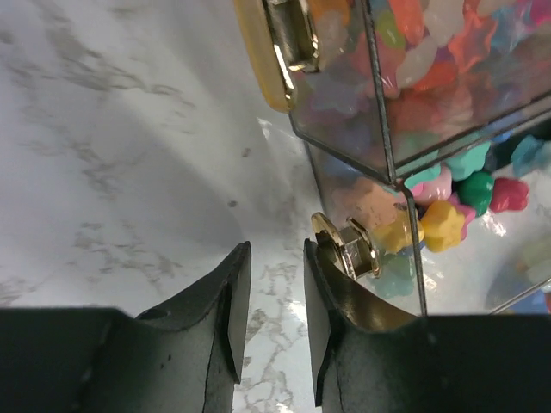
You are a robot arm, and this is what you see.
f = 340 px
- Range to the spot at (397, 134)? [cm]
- The spot at (397, 134) has a depth from the camera of 9.4cm.
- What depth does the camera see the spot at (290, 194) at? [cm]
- Along the camera's viewing axis, the spot at (290, 194) is 15.3cm out.
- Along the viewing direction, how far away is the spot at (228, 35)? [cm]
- The distance from the camera to the spot at (228, 35) is 12.0cm.
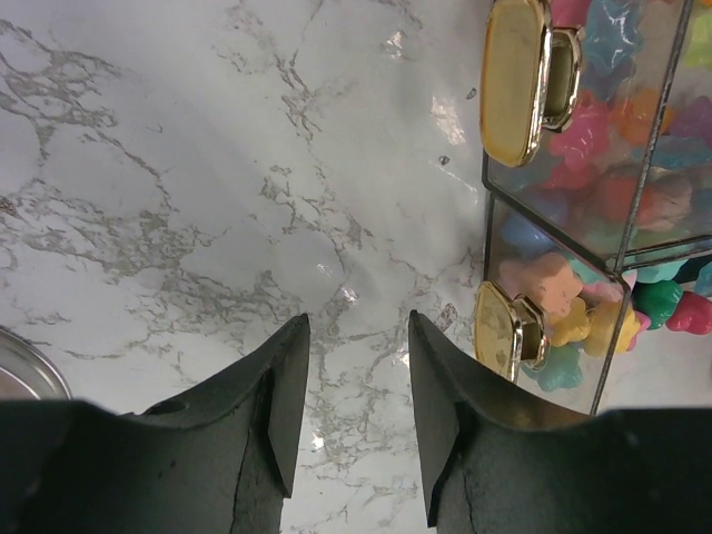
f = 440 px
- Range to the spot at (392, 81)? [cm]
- The spot at (392, 81) has a depth from the camera of 13.4cm.
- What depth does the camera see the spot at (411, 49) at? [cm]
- Along the camera's viewing axis, the spot at (411, 49) is 13.1cm out.
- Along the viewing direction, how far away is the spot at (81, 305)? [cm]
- The distance from the camera to the spot at (81, 305) is 14.4cm.
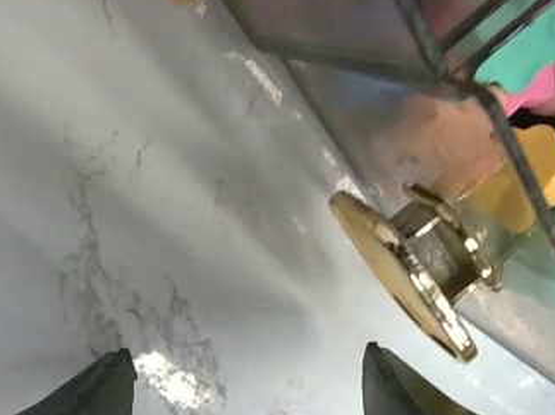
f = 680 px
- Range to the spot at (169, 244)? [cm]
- The spot at (169, 244) has a depth from the camera of 14.5cm.
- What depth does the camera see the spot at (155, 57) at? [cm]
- Along the camera's viewing axis, the spot at (155, 57) is 13.5cm out.
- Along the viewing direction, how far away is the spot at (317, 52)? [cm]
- The distance from the camera to the spot at (317, 52) is 11.1cm.
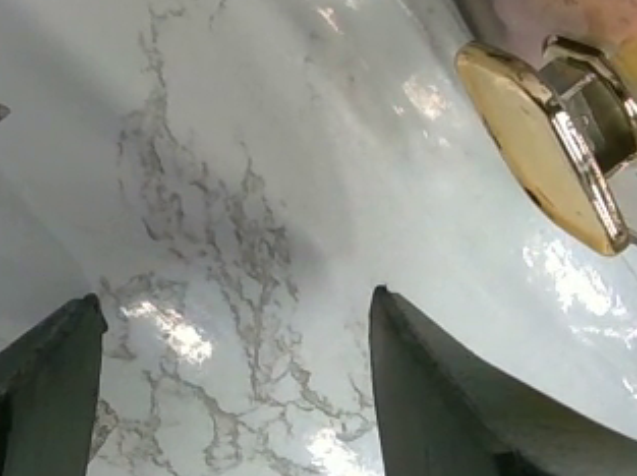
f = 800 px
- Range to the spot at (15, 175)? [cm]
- The spot at (15, 175) has a depth from the camera of 13.4cm.
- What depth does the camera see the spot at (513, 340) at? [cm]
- Along the camera's viewing axis, the spot at (513, 340) is 19.0cm out.
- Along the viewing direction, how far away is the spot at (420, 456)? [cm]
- The distance from the camera to the spot at (420, 456) is 11.1cm.
